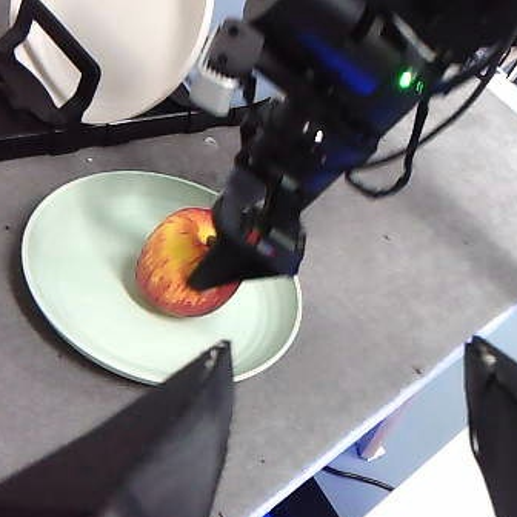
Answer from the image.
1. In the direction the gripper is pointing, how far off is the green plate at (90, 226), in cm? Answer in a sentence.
In the pointing direction, the distance still to close between the jaws and the green plate at (90, 226) is 36.4 centimetres.
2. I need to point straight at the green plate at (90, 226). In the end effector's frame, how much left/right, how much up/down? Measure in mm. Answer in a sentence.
To center the green plate at (90, 226) on the tool axis, the gripper moves 190 millimetres to the left and 112 millimetres down.
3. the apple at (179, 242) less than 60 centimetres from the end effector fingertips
yes
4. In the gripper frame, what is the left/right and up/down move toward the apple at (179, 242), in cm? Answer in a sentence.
The alignment correction needed for the apple at (179, 242) in gripper coordinates is 11.1 centimetres to the left and 10.0 centimetres down.
